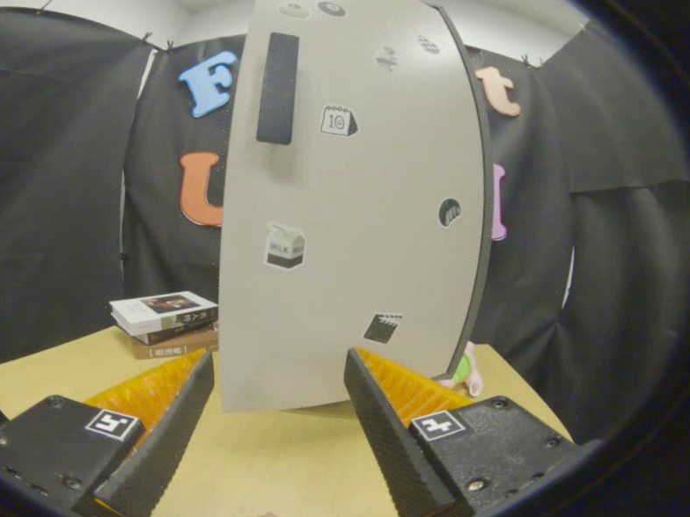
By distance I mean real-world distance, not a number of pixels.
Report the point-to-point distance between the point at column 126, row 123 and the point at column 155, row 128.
147 mm

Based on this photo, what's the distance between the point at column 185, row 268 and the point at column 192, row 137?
586 mm

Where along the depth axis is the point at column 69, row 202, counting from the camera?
626 mm

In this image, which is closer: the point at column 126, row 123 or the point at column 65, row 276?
the point at column 65, row 276

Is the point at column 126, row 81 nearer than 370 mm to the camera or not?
nope

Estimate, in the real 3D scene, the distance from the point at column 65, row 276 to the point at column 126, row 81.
991 mm

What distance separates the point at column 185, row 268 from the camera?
927 mm

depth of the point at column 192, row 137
866 mm

